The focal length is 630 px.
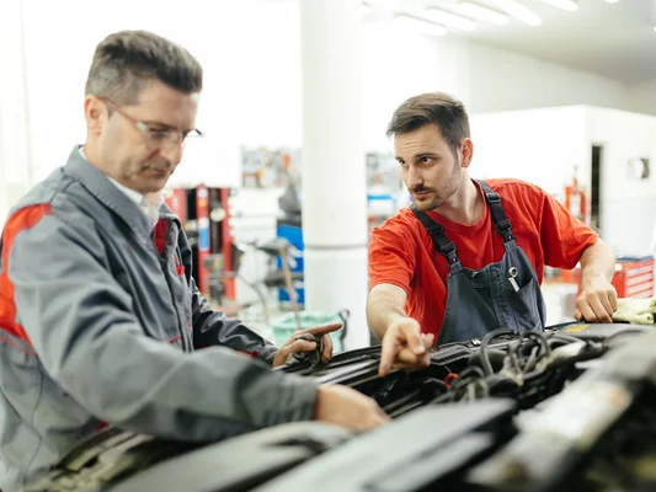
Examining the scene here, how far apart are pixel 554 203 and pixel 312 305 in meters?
2.40

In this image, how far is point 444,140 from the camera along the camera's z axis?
74.8 inches

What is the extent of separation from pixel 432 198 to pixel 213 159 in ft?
17.4

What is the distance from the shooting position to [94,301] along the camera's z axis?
94 centimetres

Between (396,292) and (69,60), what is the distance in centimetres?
480

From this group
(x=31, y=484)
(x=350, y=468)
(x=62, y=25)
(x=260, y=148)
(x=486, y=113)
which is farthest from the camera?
(x=486, y=113)

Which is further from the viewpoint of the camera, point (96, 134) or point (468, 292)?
point (468, 292)

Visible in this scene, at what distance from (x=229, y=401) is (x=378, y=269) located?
1.05m

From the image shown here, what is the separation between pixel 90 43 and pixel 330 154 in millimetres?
2942

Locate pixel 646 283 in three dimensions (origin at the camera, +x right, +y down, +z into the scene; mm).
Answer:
(2580, 304, 5039)

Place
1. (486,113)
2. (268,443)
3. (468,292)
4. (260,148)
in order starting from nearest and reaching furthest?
(268,443) → (468,292) → (260,148) → (486,113)

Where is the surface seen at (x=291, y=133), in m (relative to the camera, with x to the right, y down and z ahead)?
(-0.45, -1.38, 7.69)

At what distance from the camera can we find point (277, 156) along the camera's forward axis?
7517mm

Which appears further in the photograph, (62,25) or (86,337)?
(62,25)

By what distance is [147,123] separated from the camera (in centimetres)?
111

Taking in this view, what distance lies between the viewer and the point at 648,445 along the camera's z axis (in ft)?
2.31

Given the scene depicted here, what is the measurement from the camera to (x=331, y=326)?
1.44 metres

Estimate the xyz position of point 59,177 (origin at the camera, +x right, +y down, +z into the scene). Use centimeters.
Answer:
(-48, -12, 114)

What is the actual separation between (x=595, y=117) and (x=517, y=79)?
7.88ft

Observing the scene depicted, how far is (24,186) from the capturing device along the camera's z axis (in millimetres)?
4597

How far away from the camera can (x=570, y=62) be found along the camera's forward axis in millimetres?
11737

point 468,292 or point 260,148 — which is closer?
point 468,292

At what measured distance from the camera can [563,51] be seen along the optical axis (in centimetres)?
1065
